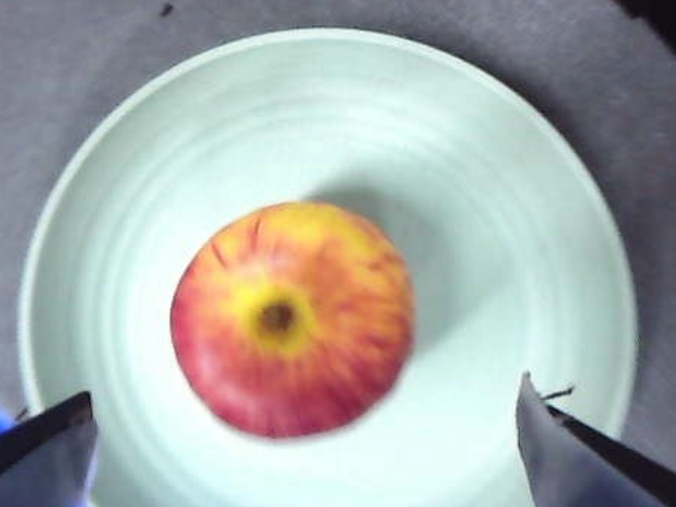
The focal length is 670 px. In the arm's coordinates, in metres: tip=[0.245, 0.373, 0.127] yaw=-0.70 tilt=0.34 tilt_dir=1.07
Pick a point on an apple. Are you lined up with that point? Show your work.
Apple: pixel (293, 317)
Where the gripper would land: (321, 373)
Gap right in the image: about -0.007 m
Gap up in the image: about 0.015 m
Image right, in the arm's axes = (cos(yaw), sin(yaw)) = (cos(-0.70), sin(-0.70)) = (0.765, -0.644)
Image up, in the arm's axes = (-sin(yaw), cos(yaw)) = (0.644, 0.765)
Move = gap right * image right + gap up * image up = -0.007 * (0.765, -0.644) + 0.015 * (0.644, 0.765) = (0.004, 0.016) m
Goal = tip + move = (0.245, 0.373) + (0.004, 0.016) = (0.249, 0.389) m
Length of the move = sqrt(0.004^2 + 0.016^2) = 0.016 m
Lined up (within 0.02 m)? 0.016 < 0.02, so yes
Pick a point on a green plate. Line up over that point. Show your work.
Green plate: pixel (122, 269)
Where the gripper would land: (321, 373)
Gap right in the image: about -0.074 m
Gap up in the image: about 0.025 m
Image right, in the arm's axes = (cos(yaw), sin(yaw)) = (cos(-0.70), sin(-0.70)) = (0.765, -0.644)
Image up, in the arm's axes = (-sin(yaw), cos(yaw)) = (0.644, 0.765)
Move = gap right * image right + gap up * image up = -0.074 * (0.765, -0.644) + 0.025 * (0.644, 0.765) = (-0.041, 0.067) m
Goal = tip + move = (0.245, 0.373) + (-0.041, 0.067) = (0.204, 0.440) m
Length of the move = sqrt((-0.041)^2 + 0.067^2) = 0.079 m
Lined up before moving (within 0.02 m)? 0.079 >= 0.02, so no
